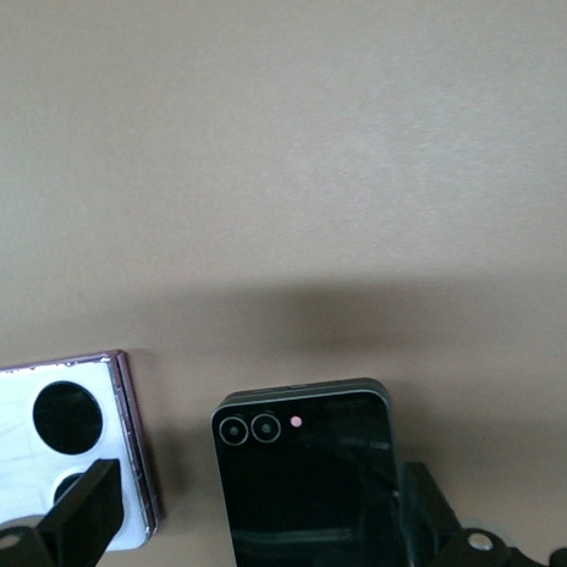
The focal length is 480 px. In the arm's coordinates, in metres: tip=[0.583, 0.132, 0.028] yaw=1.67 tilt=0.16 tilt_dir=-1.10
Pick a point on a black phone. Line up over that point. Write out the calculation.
Black phone: at (306, 451)
Going straight down, the gripper lands at: (275, 440)
Gap right in the image ≈ 0.012 m
Gap up in the image ≈ -0.004 m
Image right, in the arm's axes = (cos(yaw), sin(yaw)) = (cos(1.67), sin(1.67)) = (-0.099, 0.995)
Image up, in the arm's axes = (-sin(yaw), cos(yaw)) = (-0.995, -0.099)
Move = gap right · image right + gap up · image up = 0.012 · (-0.099, 0.995) + (-0.004) · (-0.995, -0.099) = (0.003, 0.012) m
New position = tip + move = (0.583, 0.132) + (0.003, 0.012) = (0.586, 0.144) m
Distance to move = √(0.003² + 0.012²) = 0.012 m
Lined up to begin with (within 0.02 m)? 0.012 < 0.02, so yes
